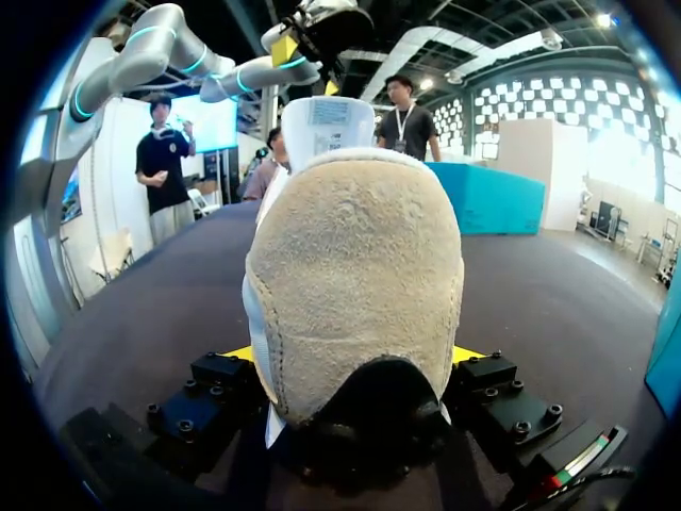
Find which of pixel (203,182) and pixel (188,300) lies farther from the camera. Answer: pixel (203,182)
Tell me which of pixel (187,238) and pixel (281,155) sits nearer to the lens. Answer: pixel (187,238)
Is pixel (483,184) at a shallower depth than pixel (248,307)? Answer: No
